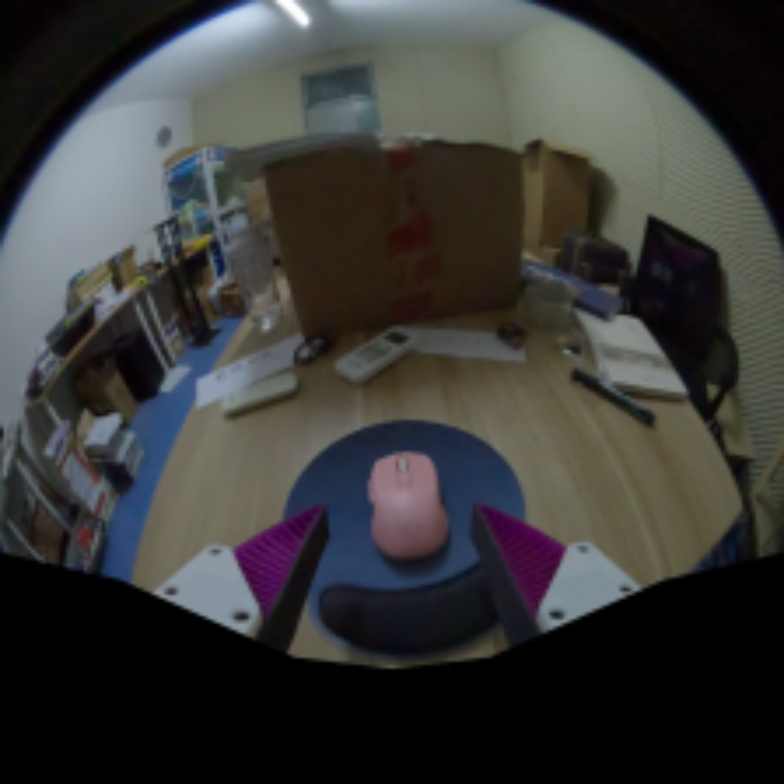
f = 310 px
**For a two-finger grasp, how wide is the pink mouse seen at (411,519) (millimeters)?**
~51 mm

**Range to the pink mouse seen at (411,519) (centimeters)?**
~22.3 cm

